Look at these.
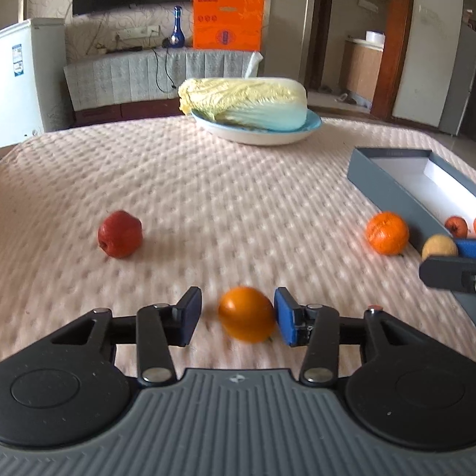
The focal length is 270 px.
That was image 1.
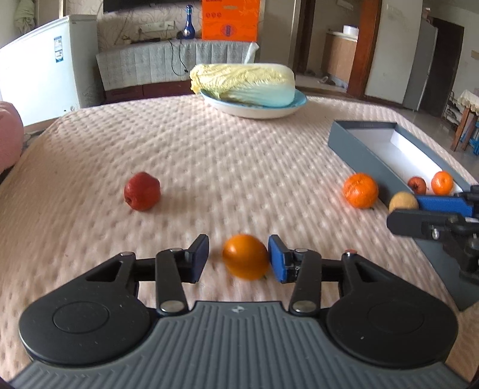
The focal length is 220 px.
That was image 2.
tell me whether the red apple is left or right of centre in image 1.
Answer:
left
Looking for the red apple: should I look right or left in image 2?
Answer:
left
